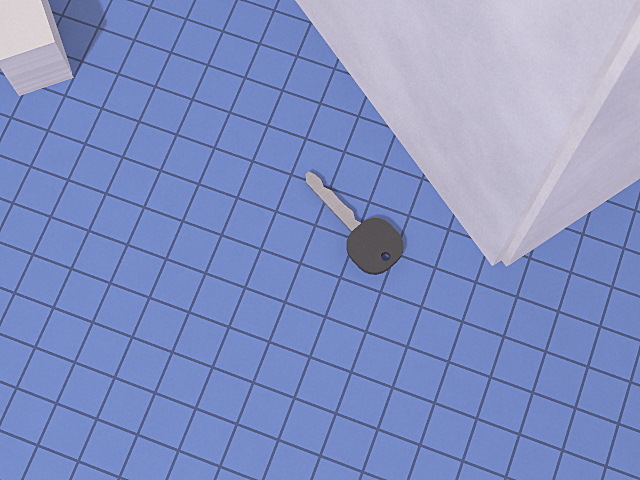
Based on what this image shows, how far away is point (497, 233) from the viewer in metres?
0.409

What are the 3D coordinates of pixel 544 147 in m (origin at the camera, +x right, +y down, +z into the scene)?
(0.069, -0.028, 0.322)

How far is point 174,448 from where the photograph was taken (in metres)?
0.419

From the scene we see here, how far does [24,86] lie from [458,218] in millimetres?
197

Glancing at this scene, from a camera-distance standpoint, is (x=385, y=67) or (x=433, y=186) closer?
(x=385, y=67)

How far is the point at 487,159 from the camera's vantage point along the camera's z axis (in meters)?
0.373

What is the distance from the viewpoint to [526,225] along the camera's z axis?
0.390 meters

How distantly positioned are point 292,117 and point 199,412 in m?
0.134

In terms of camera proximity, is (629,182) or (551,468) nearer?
(551,468)

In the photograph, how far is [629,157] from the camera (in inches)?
15.22

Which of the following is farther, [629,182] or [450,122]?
[629,182]

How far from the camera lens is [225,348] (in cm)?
43.1

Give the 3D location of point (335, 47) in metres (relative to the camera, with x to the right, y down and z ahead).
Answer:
(0.007, -0.085, 0.463)

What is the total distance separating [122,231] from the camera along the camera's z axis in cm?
44.6

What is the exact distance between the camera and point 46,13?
44.5 centimetres

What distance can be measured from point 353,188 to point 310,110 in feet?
0.134

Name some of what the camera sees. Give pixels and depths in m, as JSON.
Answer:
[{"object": "key", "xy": [363, 234], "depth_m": 0.440}]
